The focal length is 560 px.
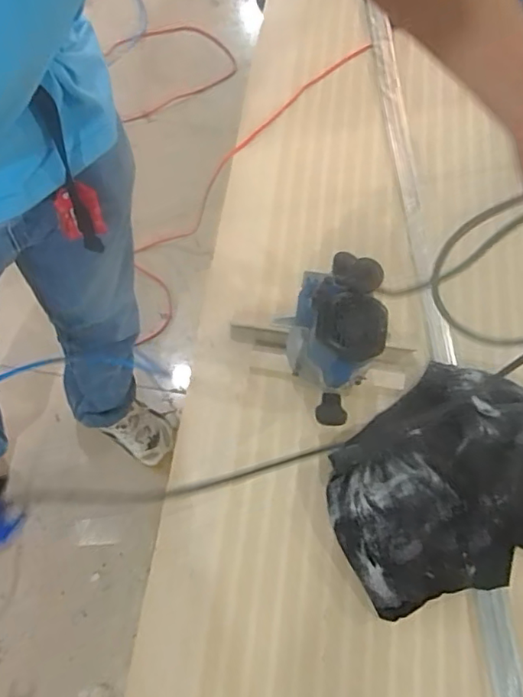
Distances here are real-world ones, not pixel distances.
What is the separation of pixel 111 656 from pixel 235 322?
689 millimetres

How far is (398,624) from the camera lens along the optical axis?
0.91m

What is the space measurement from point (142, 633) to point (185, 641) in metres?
0.07

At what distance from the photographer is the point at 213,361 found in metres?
1.08

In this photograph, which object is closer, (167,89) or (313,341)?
(313,341)

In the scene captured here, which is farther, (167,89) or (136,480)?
(167,89)

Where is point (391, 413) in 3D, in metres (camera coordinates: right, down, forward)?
(0.238, 0.117, 1.044)

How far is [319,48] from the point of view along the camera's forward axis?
148.2cm

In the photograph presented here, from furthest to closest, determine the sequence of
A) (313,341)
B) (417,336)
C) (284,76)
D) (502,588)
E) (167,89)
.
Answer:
(167,89) → (284,76) → (417,336) → (502,588) → (313,341)

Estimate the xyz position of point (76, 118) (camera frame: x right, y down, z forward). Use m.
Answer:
(-0.180, -0.224, 0.530)

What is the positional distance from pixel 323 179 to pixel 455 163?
33.6 centimetres

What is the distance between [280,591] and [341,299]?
0.49 m

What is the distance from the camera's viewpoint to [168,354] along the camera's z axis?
1350 millimetres

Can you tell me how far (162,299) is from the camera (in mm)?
1391

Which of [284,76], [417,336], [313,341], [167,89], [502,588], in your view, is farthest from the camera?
[167,89]

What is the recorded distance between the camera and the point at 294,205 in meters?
1.25

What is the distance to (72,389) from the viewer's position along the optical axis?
109.3 centimetres

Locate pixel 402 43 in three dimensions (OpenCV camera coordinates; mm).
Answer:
(378, -827, 1508)

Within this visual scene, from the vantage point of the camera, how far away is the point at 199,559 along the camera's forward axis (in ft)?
3.08

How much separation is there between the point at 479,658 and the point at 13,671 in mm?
837

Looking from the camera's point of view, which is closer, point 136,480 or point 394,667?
point 394,667

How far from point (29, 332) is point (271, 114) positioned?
2.631 ft

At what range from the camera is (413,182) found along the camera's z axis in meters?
1.31
